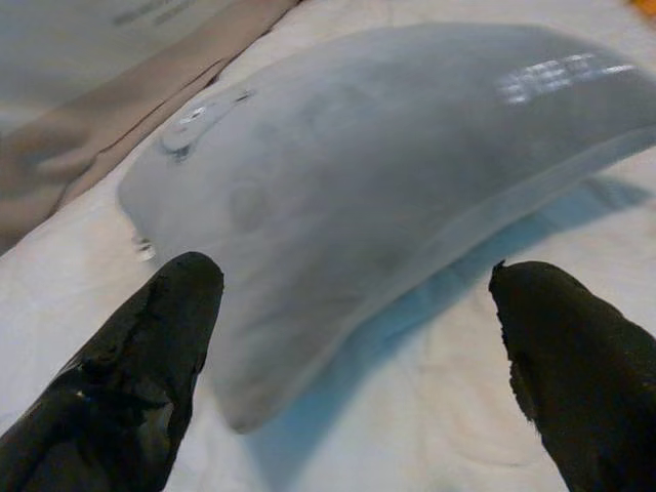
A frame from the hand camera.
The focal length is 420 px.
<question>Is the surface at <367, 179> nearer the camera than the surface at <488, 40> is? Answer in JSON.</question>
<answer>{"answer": true}</answer>
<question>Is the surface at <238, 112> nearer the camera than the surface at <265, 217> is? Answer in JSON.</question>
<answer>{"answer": false}</answer>
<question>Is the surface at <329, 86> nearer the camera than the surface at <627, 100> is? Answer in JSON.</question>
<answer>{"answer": true}</answer>
